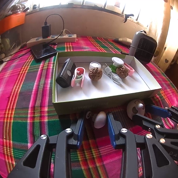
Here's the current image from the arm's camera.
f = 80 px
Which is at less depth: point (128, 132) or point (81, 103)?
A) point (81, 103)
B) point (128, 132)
B) point (128, 132)
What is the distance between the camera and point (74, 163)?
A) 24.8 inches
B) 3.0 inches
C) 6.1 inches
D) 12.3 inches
B) 3.0 inches
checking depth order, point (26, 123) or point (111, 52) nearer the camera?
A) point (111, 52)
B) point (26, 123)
B) point (26, 123)
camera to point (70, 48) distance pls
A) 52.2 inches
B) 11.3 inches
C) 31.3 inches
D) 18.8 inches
B) 11.3 inches
